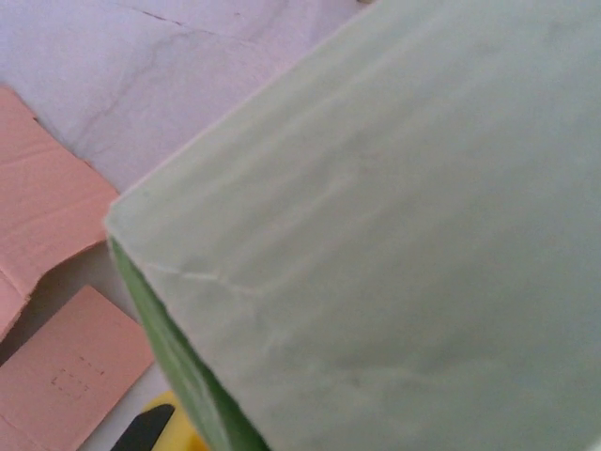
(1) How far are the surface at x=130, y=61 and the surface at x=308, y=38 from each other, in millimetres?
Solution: approx. 74mm
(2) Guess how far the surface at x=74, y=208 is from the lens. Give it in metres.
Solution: approx. 0.124m
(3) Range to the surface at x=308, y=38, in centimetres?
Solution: approx. 15.4cm
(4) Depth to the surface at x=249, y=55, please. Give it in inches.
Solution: approx. 6.0in
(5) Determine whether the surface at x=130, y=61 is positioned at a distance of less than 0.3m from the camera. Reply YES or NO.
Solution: YES
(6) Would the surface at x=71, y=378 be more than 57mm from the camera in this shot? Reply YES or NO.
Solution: YES
